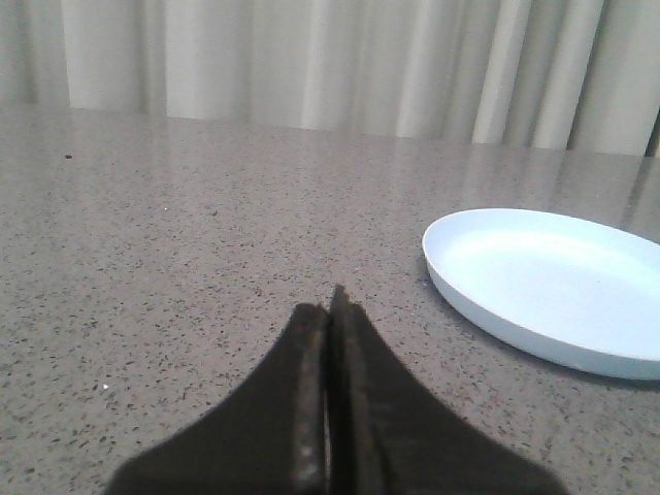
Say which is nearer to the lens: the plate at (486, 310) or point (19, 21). the plate at (486, 310)
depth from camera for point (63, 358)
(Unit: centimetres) 22.6 cm
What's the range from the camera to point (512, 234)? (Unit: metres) 0.392 m
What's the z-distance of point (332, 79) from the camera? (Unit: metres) 0.669 m
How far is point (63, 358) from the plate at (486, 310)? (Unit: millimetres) 202 mm
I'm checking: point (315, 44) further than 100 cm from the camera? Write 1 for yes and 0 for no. 0
